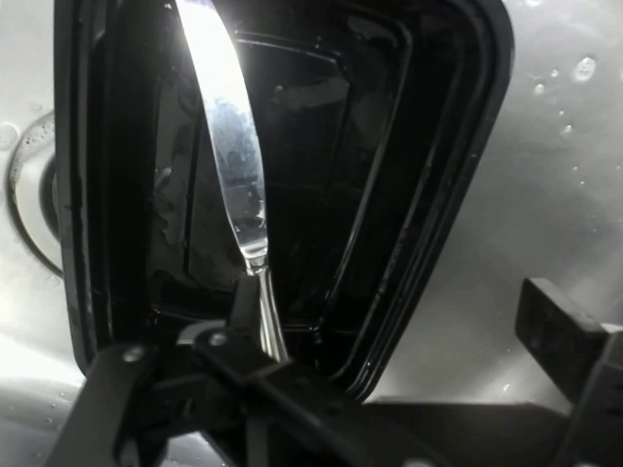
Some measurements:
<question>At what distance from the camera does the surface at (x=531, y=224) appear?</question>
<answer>I'd estimate 260 millimeters.</answer>
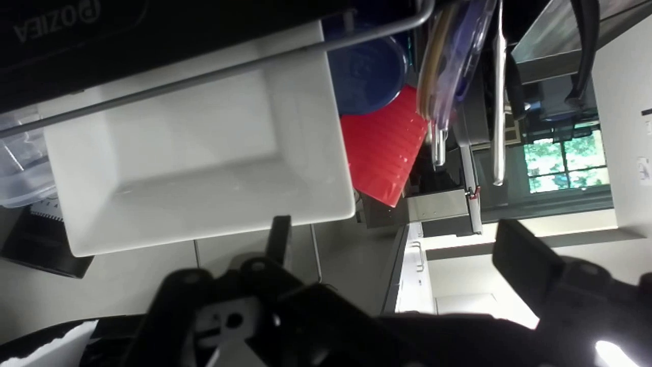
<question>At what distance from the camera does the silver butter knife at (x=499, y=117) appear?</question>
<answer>I'd estimate 272 millimeters.</answer>
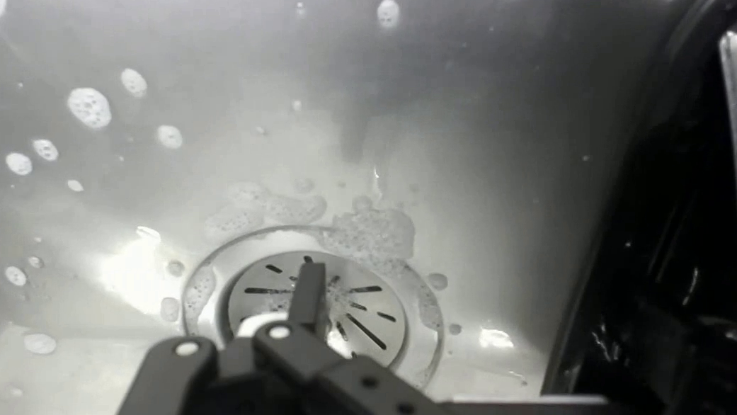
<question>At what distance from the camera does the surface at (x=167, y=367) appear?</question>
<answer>I'd estimate 100 millimeters.</answer>
